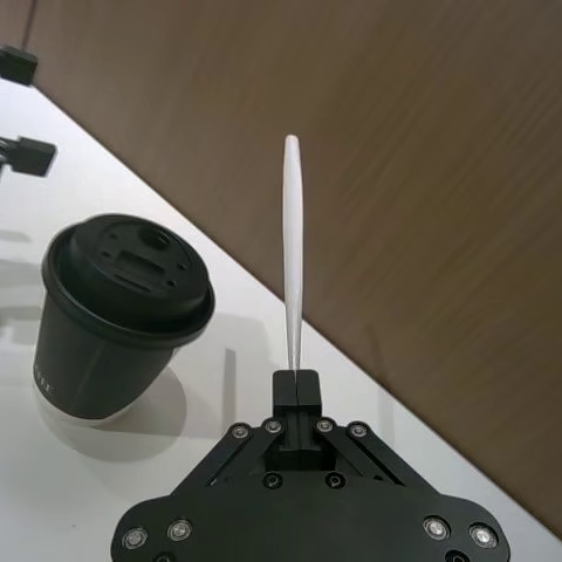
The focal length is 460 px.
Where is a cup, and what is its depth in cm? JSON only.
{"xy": [129, 299], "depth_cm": 21.3}
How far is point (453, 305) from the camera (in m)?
0.41
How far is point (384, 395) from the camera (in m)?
0.45
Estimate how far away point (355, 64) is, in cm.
39.2
